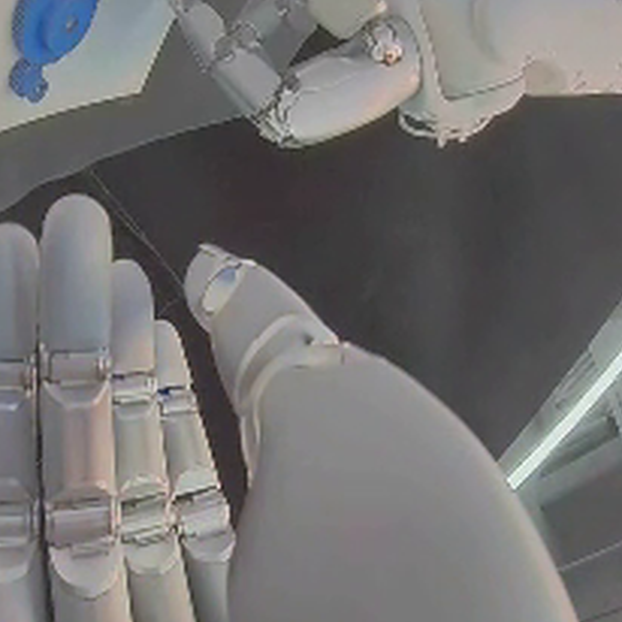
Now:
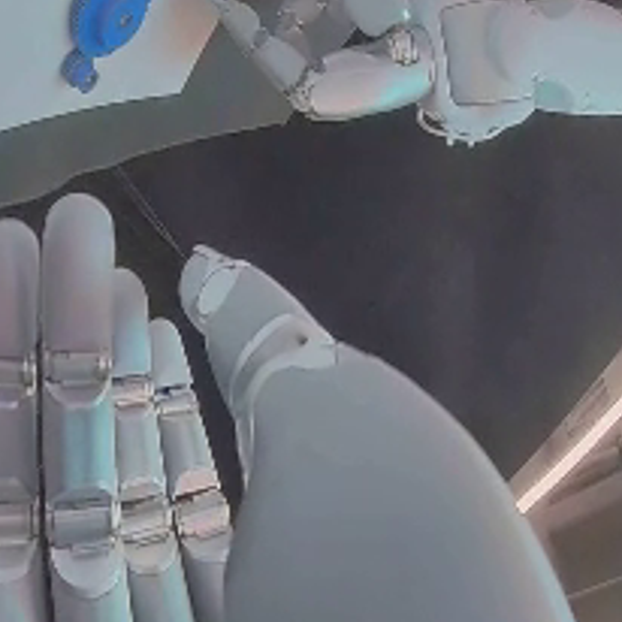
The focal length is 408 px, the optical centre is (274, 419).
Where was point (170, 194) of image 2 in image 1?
[144, 194]
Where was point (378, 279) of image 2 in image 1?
[358, 265]
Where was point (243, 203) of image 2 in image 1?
[217, 198]
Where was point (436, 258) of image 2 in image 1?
[415, 240]
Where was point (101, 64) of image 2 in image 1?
[50, 72]
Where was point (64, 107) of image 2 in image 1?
[15, 119]
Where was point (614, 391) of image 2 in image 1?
[601, 361]
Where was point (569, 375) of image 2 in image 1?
[554, 350]
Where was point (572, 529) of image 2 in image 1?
[563, 501]
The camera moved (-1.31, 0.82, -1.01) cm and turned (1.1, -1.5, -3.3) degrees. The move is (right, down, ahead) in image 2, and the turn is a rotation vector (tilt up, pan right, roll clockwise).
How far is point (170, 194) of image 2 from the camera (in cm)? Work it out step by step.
Same point in image 1: (144, 194)
Lens distortion: too large to triangulate
Depth by eye: about 103.3 cm
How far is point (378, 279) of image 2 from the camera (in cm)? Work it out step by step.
Same point in image 1: (358, 265)
Lens distortion: too large to triangulate
Depth by eye: about 100.5 cm
